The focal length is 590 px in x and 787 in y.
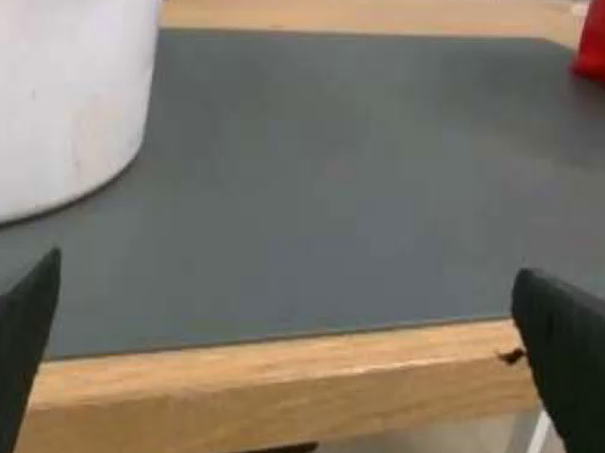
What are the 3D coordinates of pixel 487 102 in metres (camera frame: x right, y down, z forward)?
(0.140, -0.070, 0.476)

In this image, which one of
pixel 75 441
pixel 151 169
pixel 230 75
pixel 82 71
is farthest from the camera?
pixel 230 75

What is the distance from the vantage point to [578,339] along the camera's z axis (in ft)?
0.363

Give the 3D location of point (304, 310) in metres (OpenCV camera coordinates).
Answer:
(0.000, 0.025, 0.234)

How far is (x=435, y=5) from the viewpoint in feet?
2.612

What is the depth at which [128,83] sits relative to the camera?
0.269 meters

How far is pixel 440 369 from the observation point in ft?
0.767

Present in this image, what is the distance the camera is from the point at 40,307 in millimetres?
115

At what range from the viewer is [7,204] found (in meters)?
0.239

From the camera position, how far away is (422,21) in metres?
0.700

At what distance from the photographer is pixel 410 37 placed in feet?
2.045

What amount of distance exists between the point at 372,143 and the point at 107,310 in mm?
209

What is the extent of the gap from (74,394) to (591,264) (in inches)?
9.40

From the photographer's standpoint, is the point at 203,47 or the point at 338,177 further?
the point at 203,47

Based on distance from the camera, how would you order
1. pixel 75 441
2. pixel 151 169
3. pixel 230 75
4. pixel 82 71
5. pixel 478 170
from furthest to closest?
1. pixel 230 75
2. pixel 478 170
3. pixel 151 169
4. pixel 82 71
5. pixel 75 441

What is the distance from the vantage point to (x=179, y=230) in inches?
10.46

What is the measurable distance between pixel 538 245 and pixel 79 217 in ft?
0.724

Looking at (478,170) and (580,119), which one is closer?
(478,170)

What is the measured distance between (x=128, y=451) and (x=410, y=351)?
0.361 ft

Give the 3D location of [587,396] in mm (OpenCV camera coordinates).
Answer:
(50, 23, 108)

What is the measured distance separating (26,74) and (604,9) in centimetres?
48.5

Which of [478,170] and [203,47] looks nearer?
[478,170]

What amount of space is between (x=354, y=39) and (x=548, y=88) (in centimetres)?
17.5
